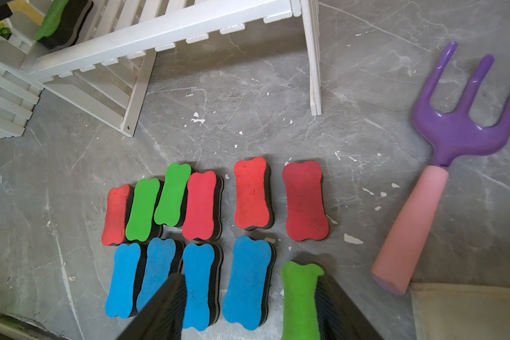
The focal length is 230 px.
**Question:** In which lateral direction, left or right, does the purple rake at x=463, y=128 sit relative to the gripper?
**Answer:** right

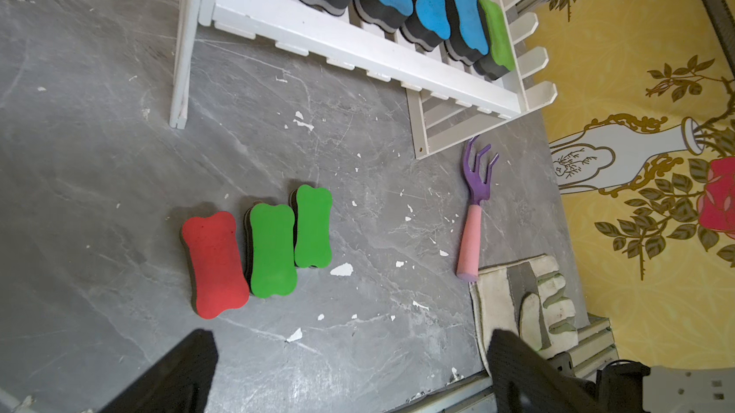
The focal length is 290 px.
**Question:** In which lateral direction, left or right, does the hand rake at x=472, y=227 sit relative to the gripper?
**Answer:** right

